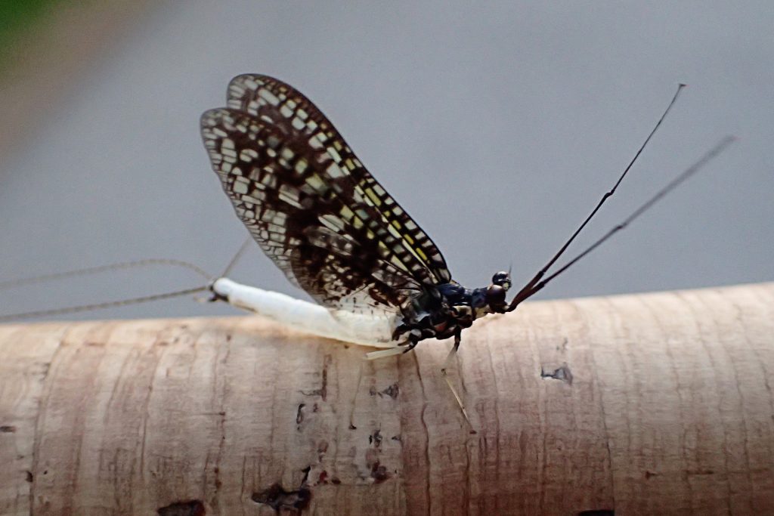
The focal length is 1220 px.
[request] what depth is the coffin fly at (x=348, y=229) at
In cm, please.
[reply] Roughly 7.2 cm from the viewpoint.
